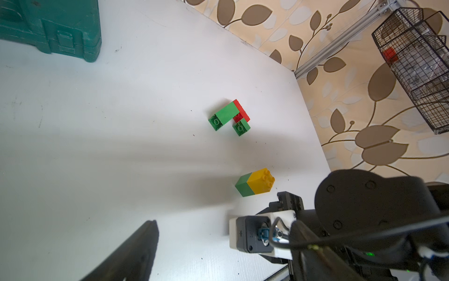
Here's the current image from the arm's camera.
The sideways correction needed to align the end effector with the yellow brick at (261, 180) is 3 in right.
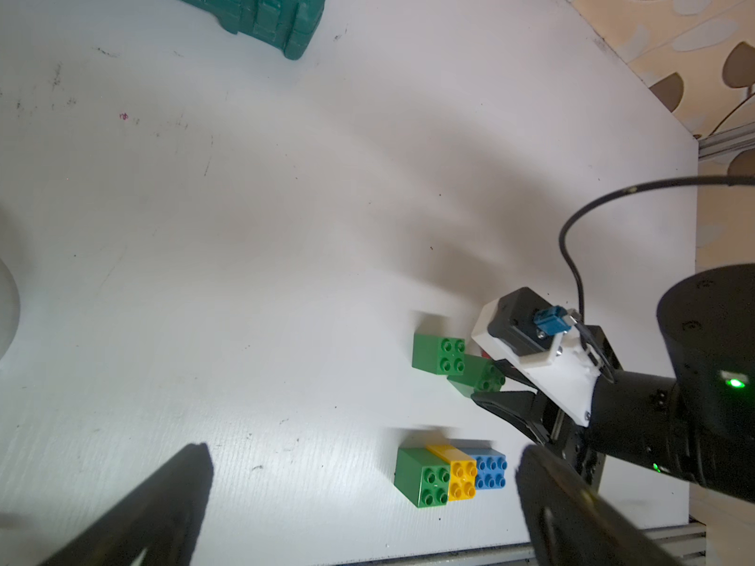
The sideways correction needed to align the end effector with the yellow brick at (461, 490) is 3 in right.
